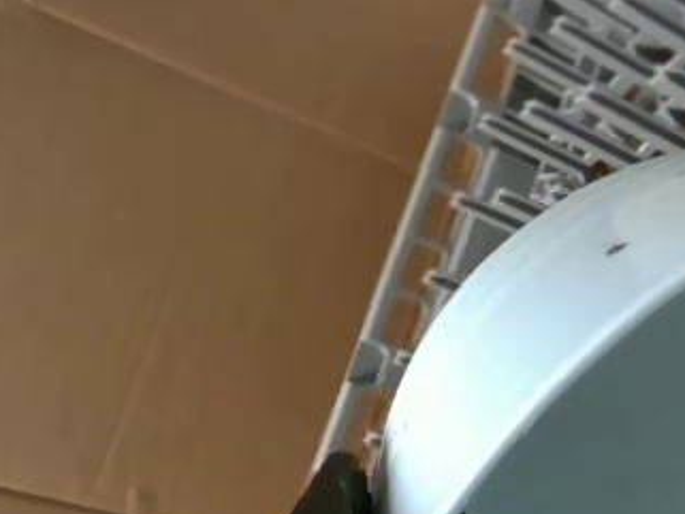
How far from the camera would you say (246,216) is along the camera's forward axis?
605 millimetres

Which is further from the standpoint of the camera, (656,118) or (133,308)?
(133,308)

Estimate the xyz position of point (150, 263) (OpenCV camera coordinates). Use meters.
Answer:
(-0.160, 0.005, 0.588)

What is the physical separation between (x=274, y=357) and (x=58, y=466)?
0.198 meters

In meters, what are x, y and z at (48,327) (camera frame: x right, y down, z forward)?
(-0.239, 0.057, 0.573)

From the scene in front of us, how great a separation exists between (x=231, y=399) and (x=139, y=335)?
0.097m

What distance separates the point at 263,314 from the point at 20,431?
218mm

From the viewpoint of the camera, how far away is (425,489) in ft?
0.234

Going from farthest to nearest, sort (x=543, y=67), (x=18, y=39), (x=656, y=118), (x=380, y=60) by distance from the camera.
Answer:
(x=380, y=60), (x=18, y=39), (x=543, y=67), (x=656, y=118)

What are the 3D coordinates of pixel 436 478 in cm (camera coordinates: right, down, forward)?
(1.0, 2.3, 7.2)

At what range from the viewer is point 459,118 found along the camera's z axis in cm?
48.7

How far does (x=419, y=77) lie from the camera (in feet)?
2.081

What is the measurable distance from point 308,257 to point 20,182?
0.794ft

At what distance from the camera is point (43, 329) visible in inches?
22.51

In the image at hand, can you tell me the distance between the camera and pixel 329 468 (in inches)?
3.41

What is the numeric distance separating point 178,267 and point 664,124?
0.399m

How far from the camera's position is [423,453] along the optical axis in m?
0.078

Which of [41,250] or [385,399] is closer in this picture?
[385,399]

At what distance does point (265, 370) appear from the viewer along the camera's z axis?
62.1cm

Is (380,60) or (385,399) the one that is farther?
(380,60)

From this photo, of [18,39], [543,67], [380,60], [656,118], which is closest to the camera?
[656,118]

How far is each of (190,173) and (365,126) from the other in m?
0.160

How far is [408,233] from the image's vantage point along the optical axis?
1.578ft
